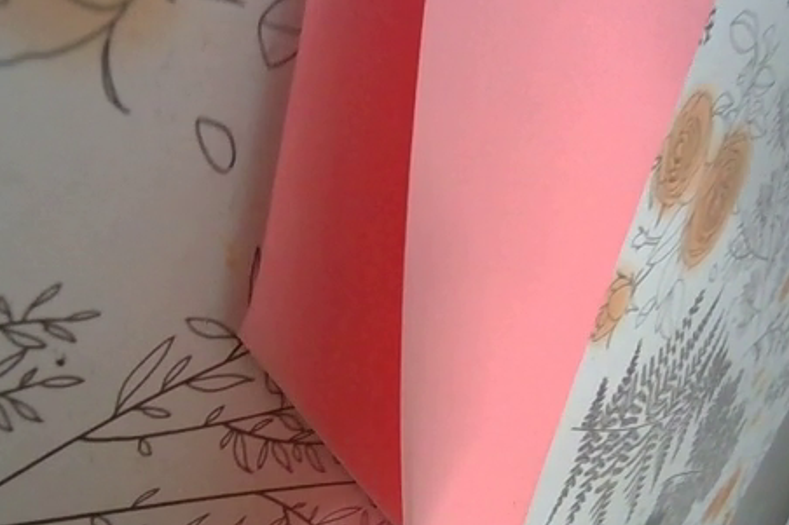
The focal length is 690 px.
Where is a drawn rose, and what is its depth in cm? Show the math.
Location: (721, 184)
Opposite edges: (688, 267), (743, 130)
Apparent size = √((743 - 688)² + (267 - 130)²) = 148 px
Actual size ≈ 4.0 cm
Depth = focal length × actual size / apparent size = 690 × 4.0 / 148 = 18.6 cm
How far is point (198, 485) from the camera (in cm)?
8.3
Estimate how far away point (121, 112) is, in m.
0.058
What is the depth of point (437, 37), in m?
0.075
